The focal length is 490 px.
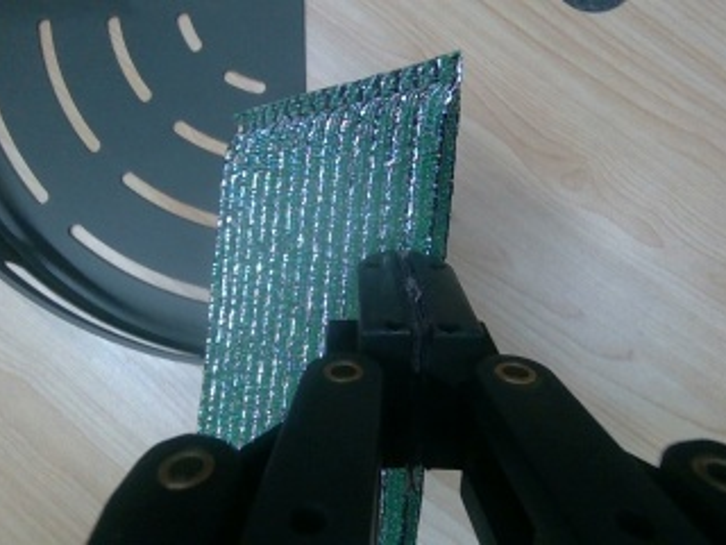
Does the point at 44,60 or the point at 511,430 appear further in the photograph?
the point at 44,60

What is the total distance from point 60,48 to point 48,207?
9.3 cm

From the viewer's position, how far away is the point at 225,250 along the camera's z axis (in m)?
0.18

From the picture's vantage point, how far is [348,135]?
14.9cm

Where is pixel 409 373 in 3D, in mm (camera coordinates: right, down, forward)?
(8, 17, 81)

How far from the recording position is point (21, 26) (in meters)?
0.28

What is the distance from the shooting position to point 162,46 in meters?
0.28

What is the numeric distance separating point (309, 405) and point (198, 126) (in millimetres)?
245

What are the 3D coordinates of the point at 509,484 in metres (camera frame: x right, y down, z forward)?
(0.018, 0.026, 0.060)

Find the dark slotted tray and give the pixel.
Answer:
(85, 148)

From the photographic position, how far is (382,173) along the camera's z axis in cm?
13.6

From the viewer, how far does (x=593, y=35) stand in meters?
0.28

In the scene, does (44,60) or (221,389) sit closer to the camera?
(221,389)

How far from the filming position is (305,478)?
2.10 inches

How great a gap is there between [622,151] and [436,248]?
0.21 meters

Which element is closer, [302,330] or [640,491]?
[640,491]

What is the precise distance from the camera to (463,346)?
0.08 m

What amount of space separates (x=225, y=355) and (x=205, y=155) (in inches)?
5.46
